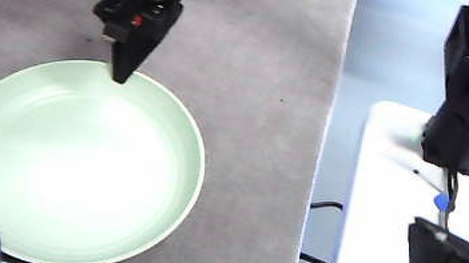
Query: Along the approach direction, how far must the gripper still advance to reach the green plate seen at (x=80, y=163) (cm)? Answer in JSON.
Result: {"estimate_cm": 34.5}
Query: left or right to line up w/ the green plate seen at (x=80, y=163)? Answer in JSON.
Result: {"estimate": "left"}
